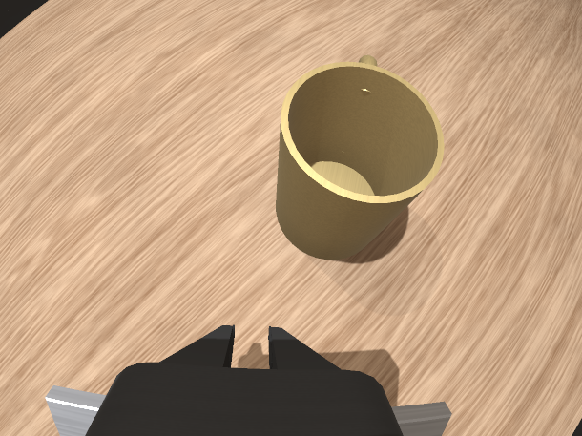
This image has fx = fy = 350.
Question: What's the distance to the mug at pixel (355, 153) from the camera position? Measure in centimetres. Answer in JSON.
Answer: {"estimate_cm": 21.4}

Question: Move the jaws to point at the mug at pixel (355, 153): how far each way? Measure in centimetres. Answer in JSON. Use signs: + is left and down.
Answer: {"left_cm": -6.4, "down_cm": -5.9}

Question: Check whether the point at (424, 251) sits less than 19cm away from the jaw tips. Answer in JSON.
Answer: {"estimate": true}

